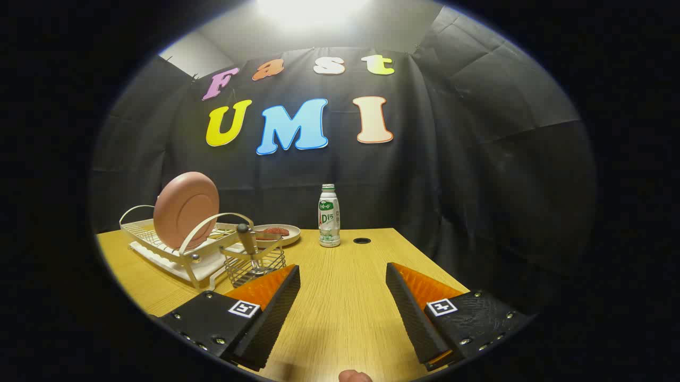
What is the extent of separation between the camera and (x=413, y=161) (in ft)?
2.319

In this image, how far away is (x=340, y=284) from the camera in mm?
251

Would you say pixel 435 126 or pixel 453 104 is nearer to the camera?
pixel 453 104

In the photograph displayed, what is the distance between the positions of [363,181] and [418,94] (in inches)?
24.53

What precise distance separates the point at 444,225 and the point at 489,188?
308 mm

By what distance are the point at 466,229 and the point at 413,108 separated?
669 mm

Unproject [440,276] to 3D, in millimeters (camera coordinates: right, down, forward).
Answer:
(163, 153, 236)

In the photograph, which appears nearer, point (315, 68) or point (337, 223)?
point (337, 223)

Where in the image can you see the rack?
(159, 249)

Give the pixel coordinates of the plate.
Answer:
(185, 210)

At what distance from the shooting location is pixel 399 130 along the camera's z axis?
2.286 feet

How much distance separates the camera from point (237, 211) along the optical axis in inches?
28.54

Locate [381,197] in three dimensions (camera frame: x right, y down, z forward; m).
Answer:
(0.149, -0.002, 0.708)

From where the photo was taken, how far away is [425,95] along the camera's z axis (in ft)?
2.241

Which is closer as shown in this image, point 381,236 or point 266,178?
point 381,236

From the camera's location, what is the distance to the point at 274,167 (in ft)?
2.350

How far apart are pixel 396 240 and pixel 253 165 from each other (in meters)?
0.698

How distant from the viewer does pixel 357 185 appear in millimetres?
705

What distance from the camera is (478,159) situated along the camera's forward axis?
1.559ft
